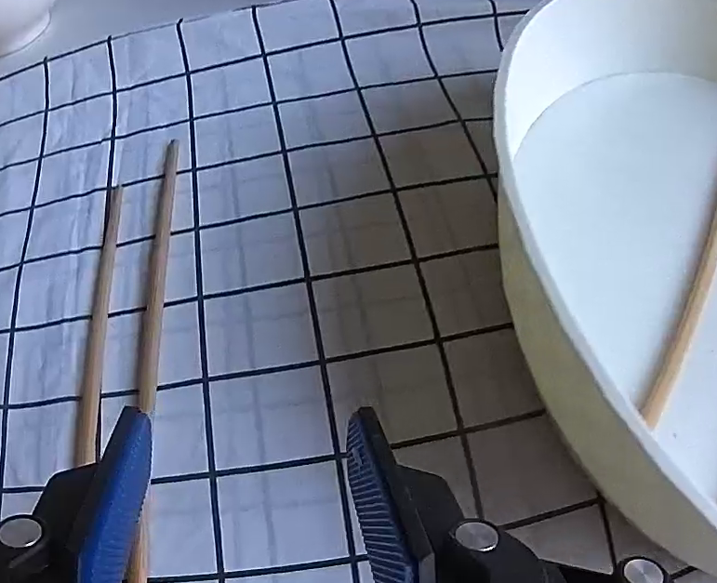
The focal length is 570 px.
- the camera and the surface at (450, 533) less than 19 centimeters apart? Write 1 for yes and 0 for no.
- 1
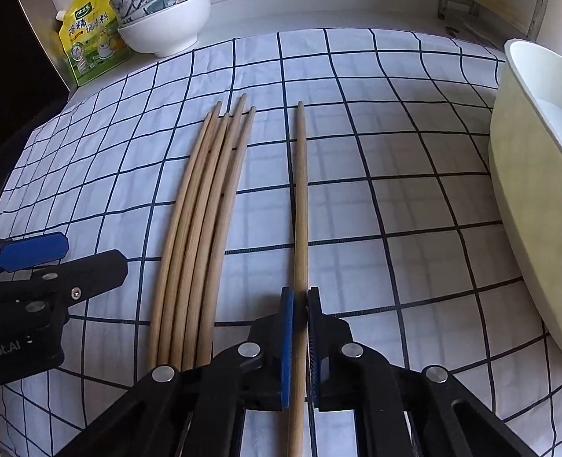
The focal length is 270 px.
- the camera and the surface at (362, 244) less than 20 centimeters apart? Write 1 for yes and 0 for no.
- 1
